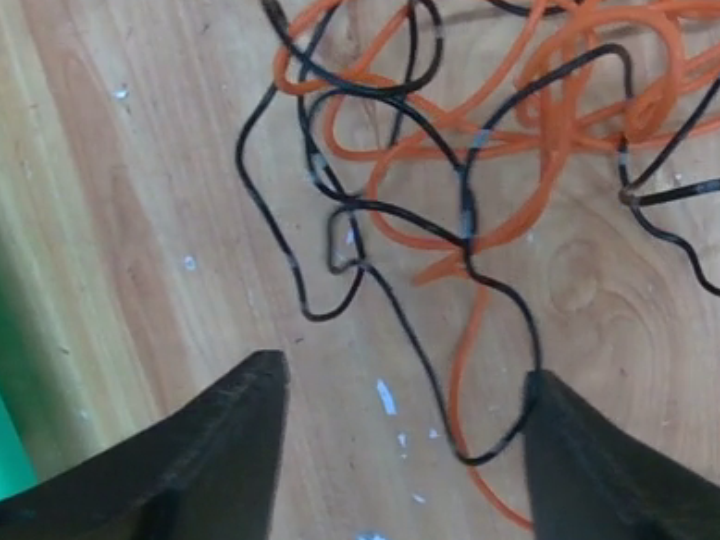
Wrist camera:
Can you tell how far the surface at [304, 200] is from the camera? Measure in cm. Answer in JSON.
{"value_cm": 17.1}
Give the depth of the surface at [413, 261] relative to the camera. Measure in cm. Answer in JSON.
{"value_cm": 16.8}
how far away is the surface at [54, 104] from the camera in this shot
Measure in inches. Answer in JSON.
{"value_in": 7.2}
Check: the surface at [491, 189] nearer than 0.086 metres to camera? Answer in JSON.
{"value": false}
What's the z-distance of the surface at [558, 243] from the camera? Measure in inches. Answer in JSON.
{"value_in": 6.2}
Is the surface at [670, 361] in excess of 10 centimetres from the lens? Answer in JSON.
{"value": true}
